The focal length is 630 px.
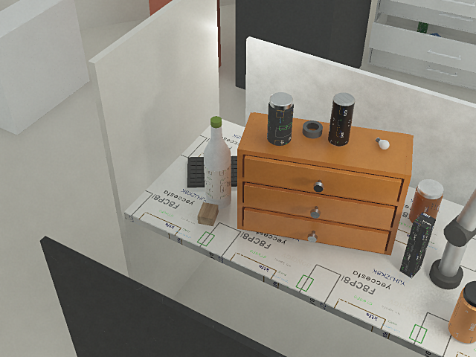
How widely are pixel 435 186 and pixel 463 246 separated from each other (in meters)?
0.239

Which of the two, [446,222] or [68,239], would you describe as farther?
[68,239]

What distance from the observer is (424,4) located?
2995 millimetres

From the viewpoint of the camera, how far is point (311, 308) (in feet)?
7.654

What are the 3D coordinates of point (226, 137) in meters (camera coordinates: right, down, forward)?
(-0.038, -0.137, 2.080)

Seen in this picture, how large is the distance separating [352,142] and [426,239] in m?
0.306

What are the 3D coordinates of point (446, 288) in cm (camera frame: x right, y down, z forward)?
(53.8, 28.3, 161.6)

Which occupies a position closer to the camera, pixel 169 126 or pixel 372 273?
pixel 372 273

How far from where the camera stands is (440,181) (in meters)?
2.127

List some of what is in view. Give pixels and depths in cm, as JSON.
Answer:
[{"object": "jar", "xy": [280, 119], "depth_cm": 152.2}]

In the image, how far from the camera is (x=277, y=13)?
9.706 ft

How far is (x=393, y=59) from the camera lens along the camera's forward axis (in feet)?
11.309

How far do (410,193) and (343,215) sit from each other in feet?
1.173

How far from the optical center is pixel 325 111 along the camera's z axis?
7.227 ft

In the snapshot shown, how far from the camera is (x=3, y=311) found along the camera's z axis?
7.619 ft

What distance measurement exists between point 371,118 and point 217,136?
0.676m

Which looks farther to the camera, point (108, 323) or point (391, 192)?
point (108, 323)

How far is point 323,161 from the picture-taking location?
154.2 centimetres
